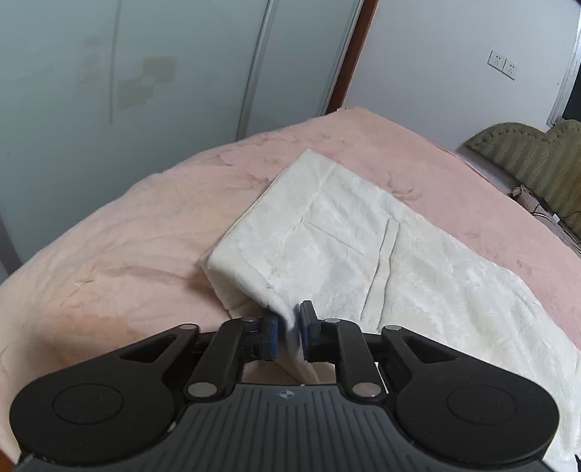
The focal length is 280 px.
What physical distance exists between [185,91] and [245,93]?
267 mm

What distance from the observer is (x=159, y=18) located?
39.7 cm

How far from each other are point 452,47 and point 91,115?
64.78 inches

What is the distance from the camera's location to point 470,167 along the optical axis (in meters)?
0.677

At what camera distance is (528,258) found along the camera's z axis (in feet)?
1.318

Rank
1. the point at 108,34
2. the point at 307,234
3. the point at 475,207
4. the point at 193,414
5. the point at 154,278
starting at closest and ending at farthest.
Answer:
the point at 193,414, the point at 154,278, the point at 307,234, the point at 108,34, the point at 475,207

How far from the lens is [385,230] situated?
0.757 feet

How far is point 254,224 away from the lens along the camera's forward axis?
0.635ft

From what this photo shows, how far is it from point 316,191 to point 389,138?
42.1cm

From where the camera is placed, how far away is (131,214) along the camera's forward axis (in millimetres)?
197

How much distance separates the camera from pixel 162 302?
0.494 feet

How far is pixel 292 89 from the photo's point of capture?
1.076 meters

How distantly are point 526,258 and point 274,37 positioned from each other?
93.1 centimetres

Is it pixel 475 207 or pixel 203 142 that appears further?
pixel 203 142

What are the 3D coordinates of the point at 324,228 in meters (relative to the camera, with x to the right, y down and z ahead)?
(0.025, -0.006, 0.213)

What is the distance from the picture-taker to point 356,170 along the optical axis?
375mm

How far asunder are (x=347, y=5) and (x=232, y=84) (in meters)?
0.859

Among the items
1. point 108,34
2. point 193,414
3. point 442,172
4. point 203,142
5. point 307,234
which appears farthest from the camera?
point 203,142

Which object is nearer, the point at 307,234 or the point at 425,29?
the point at 307,234

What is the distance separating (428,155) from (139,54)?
2.189 feet

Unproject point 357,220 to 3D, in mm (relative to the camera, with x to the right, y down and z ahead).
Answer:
(56, -14, 233)

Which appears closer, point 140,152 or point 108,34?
point 108,34

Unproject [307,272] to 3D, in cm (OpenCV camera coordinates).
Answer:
(1.1, 2.3, 18.1)
